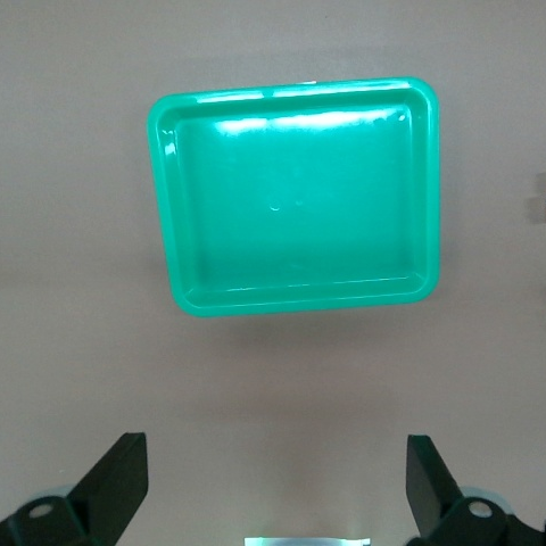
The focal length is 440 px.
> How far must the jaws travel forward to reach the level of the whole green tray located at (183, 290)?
38.8 centimeters.
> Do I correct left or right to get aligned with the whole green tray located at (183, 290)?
Left.
